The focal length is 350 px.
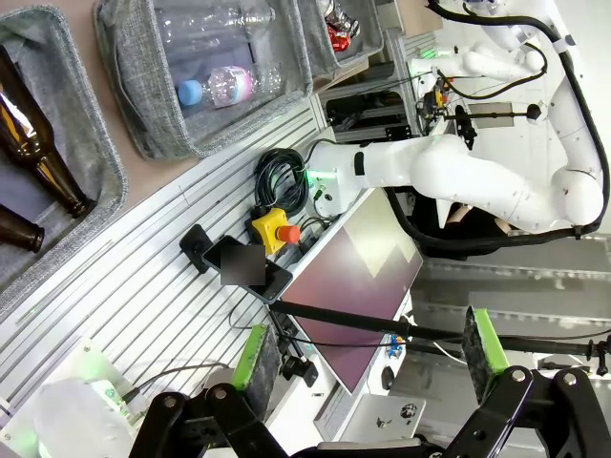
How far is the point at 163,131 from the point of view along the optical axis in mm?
327

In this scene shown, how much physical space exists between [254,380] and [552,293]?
3340mm

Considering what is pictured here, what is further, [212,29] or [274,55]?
[274,55]

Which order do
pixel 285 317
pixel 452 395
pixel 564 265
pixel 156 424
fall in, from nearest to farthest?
1. pixel 156 424
2. pixel 285 317
3. pixel 452 395
4. pixel 564 265

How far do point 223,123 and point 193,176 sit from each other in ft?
0.606

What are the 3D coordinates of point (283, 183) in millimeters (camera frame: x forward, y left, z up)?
(808, 53, 119)

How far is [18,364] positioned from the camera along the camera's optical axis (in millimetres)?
342

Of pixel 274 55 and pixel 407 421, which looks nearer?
pixel 274 55

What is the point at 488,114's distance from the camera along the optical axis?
7.522 ft

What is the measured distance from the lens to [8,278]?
247 mm

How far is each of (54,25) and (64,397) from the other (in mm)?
483

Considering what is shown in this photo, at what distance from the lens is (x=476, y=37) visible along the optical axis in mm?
2379

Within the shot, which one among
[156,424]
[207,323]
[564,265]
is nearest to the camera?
[156,424]

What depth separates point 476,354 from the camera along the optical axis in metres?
0.111

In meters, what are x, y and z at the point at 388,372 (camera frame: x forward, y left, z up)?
(1.236, -0.317, -0.533)

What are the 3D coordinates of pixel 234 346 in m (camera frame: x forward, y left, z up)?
(0.710, 0.154, -0.243)

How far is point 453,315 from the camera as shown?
116.28 inches

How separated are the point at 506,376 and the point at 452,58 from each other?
1999 millimetres

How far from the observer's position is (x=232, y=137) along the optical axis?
1.287ft

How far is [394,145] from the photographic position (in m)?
0.779

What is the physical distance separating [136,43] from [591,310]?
336.0 cm

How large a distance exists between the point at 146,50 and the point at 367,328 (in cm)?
48.6

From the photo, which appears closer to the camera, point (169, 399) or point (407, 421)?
point (169, 399)
